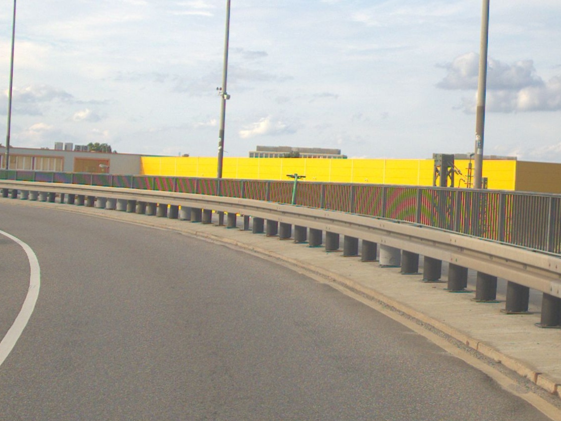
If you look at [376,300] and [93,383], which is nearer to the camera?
[93,383]

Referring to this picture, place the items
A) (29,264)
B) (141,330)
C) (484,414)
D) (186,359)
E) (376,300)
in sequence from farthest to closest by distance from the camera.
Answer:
1. (29,264)
2. (376,300)
3. (141,330)
4. (186,359)
5. (484,414)

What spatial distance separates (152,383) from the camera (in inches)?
459

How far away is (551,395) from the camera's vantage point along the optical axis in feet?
37.2

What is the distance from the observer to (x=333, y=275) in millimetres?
22534

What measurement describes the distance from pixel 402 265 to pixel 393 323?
21.6 ft

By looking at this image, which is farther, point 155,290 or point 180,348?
point 155,290

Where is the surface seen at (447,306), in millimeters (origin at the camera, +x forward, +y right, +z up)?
(17347, 1683, -959)

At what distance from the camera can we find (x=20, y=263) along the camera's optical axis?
81.1ft

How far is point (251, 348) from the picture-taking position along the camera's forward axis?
1392cm

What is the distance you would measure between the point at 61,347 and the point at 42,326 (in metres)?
1.80

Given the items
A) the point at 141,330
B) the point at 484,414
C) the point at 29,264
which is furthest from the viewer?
the point at 29,264

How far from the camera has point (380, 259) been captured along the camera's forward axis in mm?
23879

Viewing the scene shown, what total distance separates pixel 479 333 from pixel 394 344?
0.78m

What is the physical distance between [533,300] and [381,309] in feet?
6.70

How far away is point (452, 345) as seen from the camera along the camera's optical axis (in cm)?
1434

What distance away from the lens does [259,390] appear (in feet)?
37.3

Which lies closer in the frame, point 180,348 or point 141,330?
point 180,348

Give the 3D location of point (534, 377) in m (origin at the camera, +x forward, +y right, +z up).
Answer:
(12.17, 1.79, -1.17)

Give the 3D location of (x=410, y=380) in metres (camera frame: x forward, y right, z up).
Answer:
(12.14, 0.92, -1.19)

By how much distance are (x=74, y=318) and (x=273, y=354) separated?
332 centimetres

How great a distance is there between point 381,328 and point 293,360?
263cm

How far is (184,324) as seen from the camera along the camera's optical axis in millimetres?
15934
